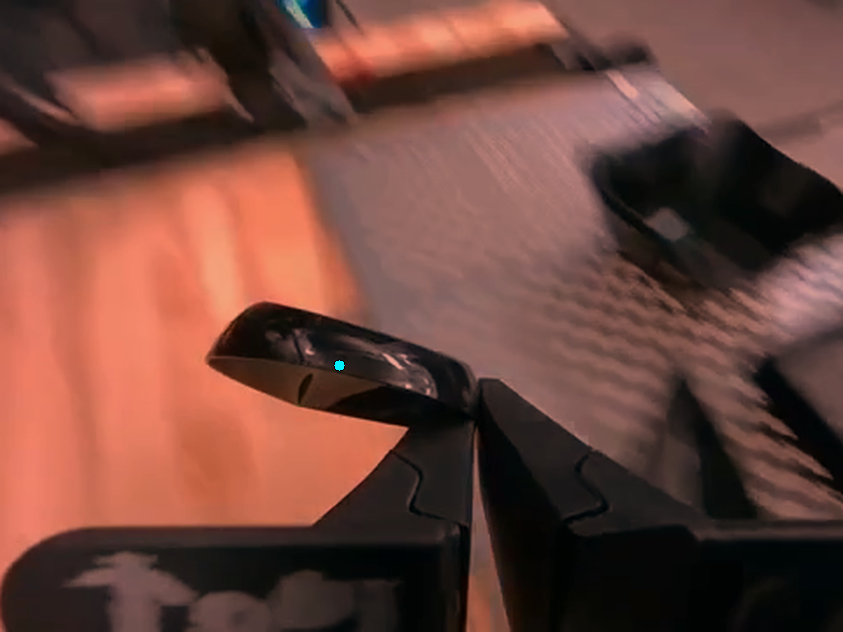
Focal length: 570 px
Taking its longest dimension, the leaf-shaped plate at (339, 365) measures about 0.045 m.
